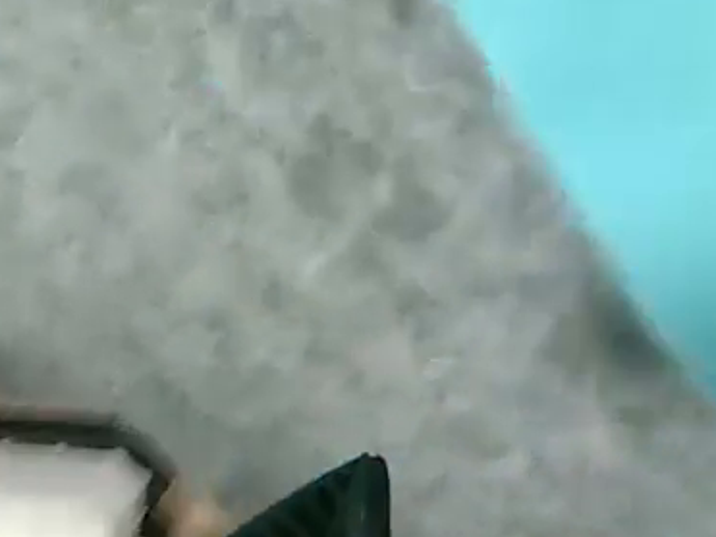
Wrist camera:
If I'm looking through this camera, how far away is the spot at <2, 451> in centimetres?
~20.7 cm

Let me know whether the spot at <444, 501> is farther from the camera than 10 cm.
Yes

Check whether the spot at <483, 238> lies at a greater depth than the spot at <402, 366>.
No

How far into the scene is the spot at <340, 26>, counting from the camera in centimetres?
~12.3 cm

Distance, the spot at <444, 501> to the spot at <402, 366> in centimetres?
~3.5 cm

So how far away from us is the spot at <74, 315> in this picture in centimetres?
~17.7 cm

